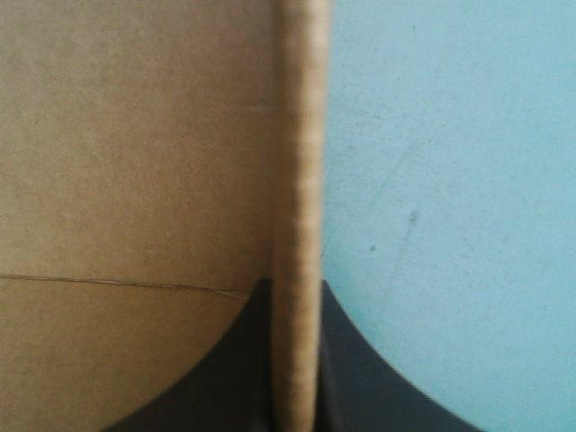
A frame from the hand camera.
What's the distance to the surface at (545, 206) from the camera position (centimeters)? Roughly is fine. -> 33 cm
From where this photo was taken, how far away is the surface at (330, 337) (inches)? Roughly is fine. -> 4 in
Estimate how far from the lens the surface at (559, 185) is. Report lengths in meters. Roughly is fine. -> 0.33 m
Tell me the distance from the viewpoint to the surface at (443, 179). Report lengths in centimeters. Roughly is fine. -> 33 cm
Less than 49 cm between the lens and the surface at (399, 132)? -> Yes
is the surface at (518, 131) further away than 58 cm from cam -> No
